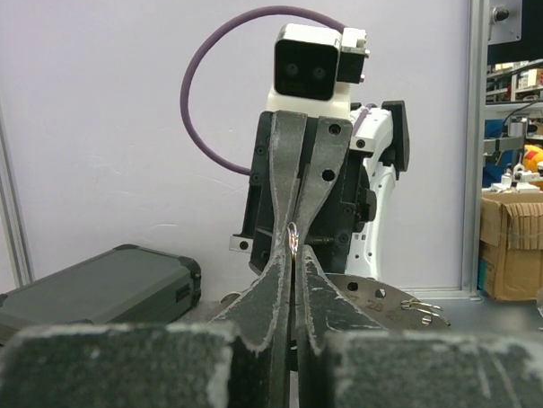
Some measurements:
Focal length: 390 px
**Question:** What's the camera depth reading for the spot at pixel (175, 48)? [centimeters] No need to be exact.
**Answer:** about 81 cm

**Question:** I'm trying to figure out if the spot at pixel (153, 136) or the spot at pixel (353, 316) is closer to the camera. Which?
**Answer:** the spot at pixel (353, 316)

**Question:** Does the spot at pixel (416, 85) or the spot at pixel (386, 172) sit farther from the camera?
**Answer:** the spot at pixel (416, 85)

**Question:** Roughly how far is the spot at pixel (307, 287) from the spot at pixel (353, 316) in the actual scene? [centimeters] No need to be exact.
**Answer:** about 2 cm

